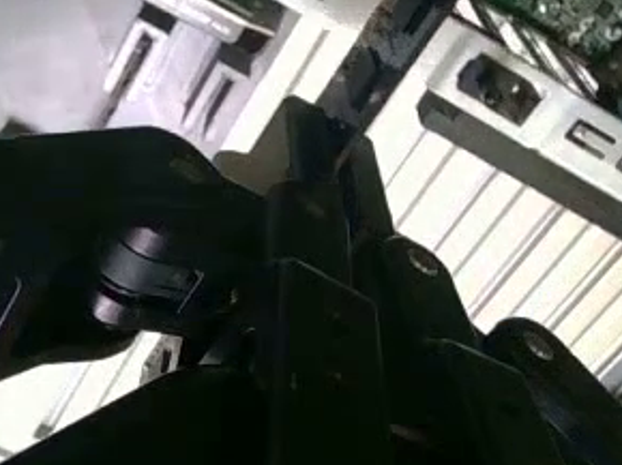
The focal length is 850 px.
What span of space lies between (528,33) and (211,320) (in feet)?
0.852

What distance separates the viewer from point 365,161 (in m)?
0.148

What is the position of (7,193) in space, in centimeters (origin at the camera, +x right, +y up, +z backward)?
(-3.3, 0.4, -9.1)

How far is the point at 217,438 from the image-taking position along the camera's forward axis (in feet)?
0.262

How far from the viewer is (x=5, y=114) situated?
36.8cm

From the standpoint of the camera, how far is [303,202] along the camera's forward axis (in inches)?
4.82

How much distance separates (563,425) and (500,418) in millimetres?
23

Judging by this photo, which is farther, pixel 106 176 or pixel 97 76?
pixel 97 76

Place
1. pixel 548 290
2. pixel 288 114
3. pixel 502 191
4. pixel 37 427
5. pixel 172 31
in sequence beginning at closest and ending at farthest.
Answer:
1. pixel 288 114
2. pixel 172 31
3. pixel 502 191
4. pixel 548 290
5. pixel 37 427

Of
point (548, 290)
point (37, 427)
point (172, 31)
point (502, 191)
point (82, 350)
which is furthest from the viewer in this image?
point (37, 427)

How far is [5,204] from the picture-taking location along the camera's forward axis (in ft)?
0.296

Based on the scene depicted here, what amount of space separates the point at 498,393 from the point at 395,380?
15 millimetres

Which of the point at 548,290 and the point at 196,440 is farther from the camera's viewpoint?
the point at 548,290

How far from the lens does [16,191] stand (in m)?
0.093

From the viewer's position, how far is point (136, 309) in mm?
106

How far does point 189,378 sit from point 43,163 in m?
0.033

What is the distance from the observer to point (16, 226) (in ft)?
0.289

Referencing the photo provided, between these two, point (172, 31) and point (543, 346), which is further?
point (172, 31)

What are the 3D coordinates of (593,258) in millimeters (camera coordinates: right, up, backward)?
(136, -12, -416)

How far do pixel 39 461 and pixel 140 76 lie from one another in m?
0.293

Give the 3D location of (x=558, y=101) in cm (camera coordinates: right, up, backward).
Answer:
(5.6, 2.9, -19.0)

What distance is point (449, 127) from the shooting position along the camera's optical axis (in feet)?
0.764

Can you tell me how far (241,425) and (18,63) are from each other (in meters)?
0.310
